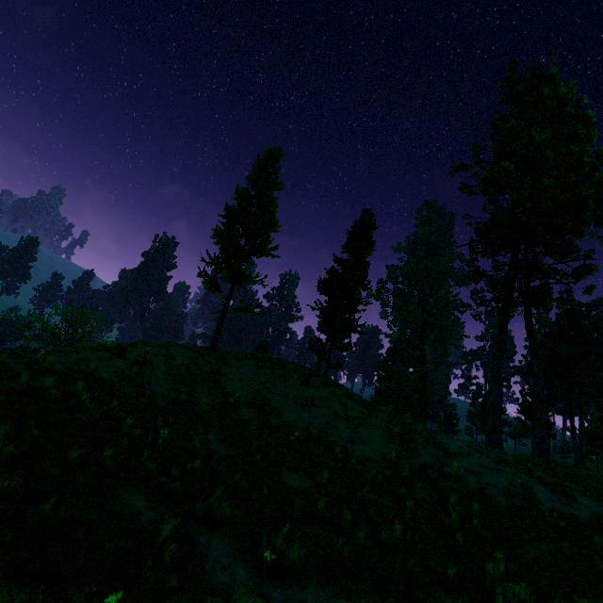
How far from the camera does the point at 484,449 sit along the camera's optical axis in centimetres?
1752

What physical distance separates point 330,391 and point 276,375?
358cm

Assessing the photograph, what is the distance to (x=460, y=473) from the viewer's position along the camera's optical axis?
39.5 feet

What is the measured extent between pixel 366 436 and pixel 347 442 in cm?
154

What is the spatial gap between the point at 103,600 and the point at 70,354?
1305cm

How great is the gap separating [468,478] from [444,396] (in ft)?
234

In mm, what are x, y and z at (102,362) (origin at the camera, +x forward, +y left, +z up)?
(12828, 8479, -2586)

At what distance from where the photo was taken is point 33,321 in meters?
76.9

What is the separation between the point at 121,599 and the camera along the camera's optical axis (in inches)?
120

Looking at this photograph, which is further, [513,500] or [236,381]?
[236,381]

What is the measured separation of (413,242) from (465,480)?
2658 inches

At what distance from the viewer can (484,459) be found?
581 inches

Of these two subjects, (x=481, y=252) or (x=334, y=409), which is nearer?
(x=334, y=409)

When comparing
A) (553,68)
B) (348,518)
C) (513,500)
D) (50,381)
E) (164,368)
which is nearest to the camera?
(348,518)

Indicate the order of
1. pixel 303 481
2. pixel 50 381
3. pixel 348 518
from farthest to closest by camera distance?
pixel 303 481
pixel 50 381
pixel 348 518

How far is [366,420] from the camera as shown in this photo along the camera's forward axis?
1619cm

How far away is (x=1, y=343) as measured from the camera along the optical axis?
75188 mm

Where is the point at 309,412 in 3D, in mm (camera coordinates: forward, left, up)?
(15312, -407, -5623)

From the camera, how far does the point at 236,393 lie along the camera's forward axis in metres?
14.5

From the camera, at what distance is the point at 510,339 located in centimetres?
7669

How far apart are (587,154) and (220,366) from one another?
3628 centimetres

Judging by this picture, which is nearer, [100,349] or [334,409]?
[100,349]

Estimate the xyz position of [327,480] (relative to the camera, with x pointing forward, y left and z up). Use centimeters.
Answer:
(1000, -86, -592)
